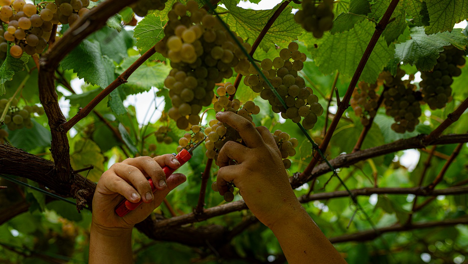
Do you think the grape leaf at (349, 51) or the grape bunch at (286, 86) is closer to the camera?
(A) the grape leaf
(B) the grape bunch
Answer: (B) the grape bunch
